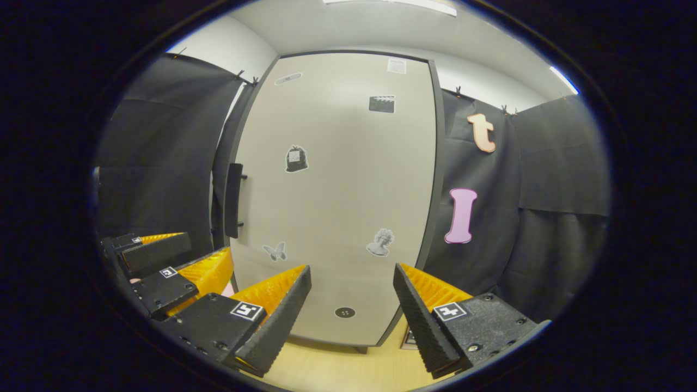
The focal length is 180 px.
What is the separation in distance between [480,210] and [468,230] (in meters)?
0.12

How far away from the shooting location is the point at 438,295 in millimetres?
86

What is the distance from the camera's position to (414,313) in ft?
0.27

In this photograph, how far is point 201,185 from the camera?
2.019 ft

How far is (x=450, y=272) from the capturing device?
0.65 m

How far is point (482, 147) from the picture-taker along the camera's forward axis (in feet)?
2.10

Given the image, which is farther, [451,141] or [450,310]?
[451,141]

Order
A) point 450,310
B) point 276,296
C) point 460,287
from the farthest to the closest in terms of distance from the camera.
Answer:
1. point 460,287
2. point 276,296
3. point 450,310

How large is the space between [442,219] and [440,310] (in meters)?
0.71

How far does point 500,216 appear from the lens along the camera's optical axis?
613 mm

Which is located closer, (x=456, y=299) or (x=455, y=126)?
(x=456, y=299)

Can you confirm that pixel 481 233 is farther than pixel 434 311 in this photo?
Yes

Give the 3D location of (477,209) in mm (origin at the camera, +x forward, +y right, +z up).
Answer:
(645, 583, -49)

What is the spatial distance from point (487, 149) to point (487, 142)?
0.04 m

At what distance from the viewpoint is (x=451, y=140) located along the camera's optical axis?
2.252 ft

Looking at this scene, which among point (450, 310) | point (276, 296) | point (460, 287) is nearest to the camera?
point (450, 310)

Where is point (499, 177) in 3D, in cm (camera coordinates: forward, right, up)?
(62.3, 73.5, 12.7)

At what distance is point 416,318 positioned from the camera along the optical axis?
7.7 cm

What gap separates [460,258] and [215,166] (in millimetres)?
1309

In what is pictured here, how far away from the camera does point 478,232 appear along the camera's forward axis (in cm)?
63.6

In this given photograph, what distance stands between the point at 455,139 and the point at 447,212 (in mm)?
396

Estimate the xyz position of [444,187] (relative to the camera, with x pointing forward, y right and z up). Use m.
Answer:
(0.692, 0.414, 0.065)

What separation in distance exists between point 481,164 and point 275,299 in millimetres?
916
